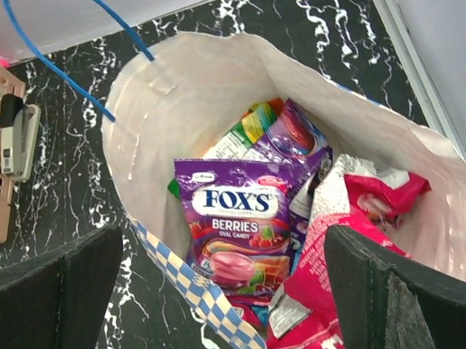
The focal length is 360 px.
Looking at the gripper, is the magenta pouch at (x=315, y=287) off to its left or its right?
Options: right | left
right
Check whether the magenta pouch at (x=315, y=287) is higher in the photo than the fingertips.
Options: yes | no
no
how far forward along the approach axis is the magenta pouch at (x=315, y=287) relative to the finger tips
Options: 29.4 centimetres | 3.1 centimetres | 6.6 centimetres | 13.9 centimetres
3.1 centimetres
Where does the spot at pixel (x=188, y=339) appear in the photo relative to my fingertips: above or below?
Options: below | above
below
